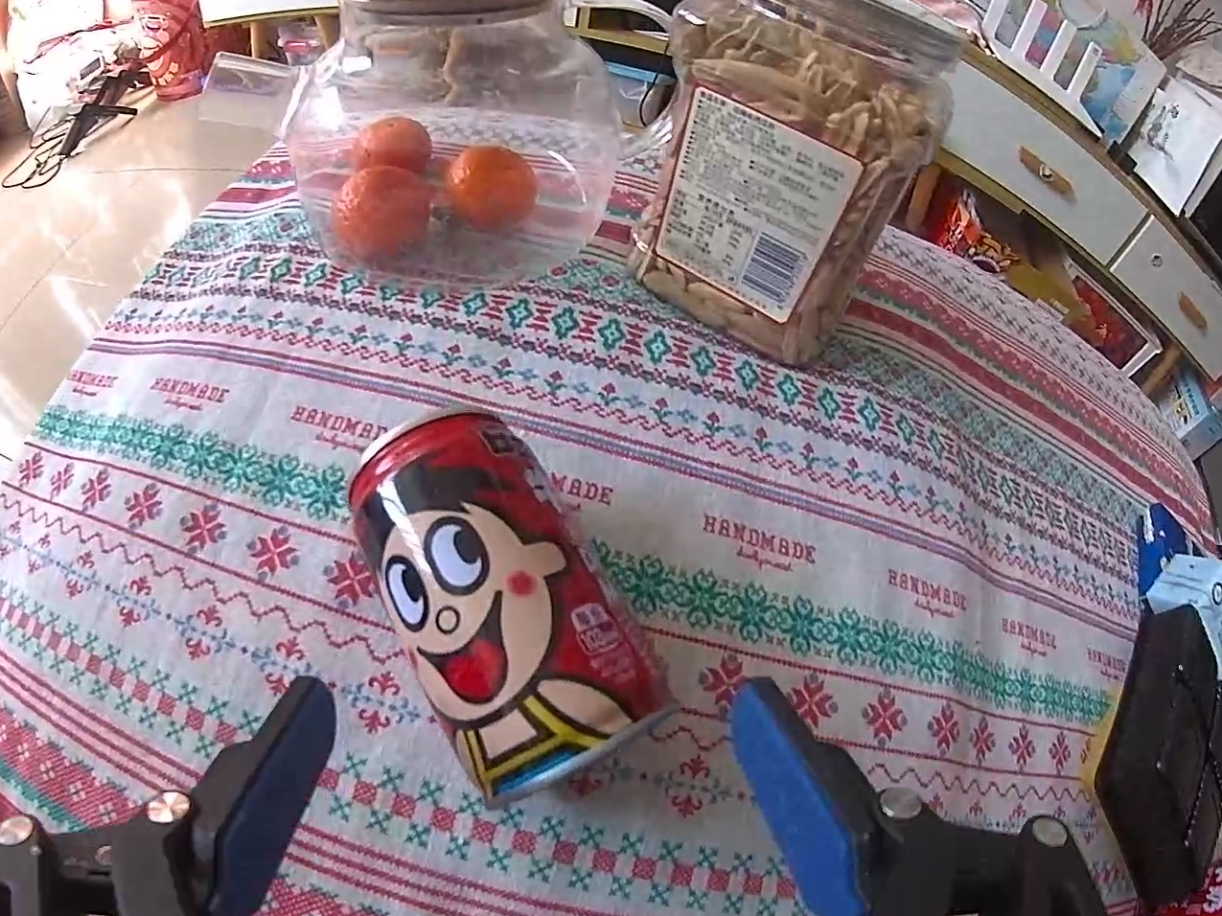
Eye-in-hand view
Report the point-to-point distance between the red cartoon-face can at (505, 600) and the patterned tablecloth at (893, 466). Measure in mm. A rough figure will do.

166

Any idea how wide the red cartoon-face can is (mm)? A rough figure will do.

44

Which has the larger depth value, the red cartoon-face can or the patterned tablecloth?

patterned tablecloth

